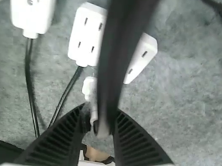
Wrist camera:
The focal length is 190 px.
<question>Estimate the distance between the camera and the surface at [42, 23].</question>
<answer>6.2 in</answer>
<question>Looking at this photo, what's the depth of the surface at [64, 50]?</question>
<answer>7.4 in</answer>
<question>Of the surface at [181, 24] and the surface at [98, 116], which is a longer way from the camera?</question>
<answer>the surface at [181, 24]</answer>
<question>Can you tell how far the surface at [67, 164] is from the camera?</question>
<answer>3.3 in</answer>
<question>In this picture, how far from the camera is the surface at [22, 94]?</question>
<answer>8.6 in</answer>
<question>For this image, is the surface at [33, 105] less than 5 in away from the camera? Yes or no?</question>
<answer>no</answer>
